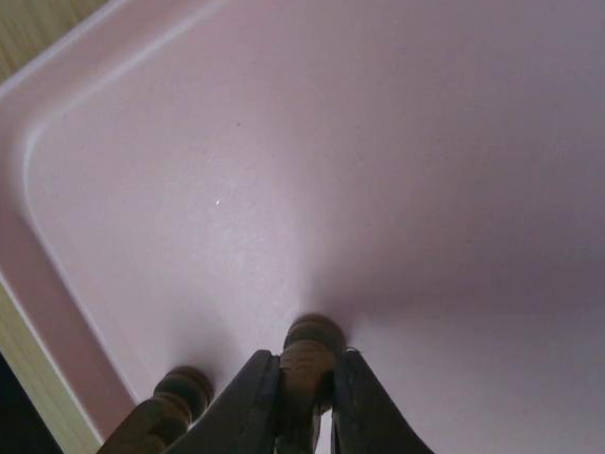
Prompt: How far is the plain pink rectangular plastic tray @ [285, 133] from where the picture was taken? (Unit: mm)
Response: 102 mm, roughly.

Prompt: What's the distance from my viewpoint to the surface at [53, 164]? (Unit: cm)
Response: 12.0 cm, roughly.

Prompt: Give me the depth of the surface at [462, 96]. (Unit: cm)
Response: Depth: 9.0 cm.

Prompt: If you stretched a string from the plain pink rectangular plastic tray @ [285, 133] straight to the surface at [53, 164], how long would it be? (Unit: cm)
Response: The distance is about 7.1 cm.

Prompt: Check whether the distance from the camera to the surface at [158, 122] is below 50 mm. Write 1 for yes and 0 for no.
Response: 0

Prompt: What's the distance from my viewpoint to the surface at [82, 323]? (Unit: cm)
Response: Close to 13.1 cm.

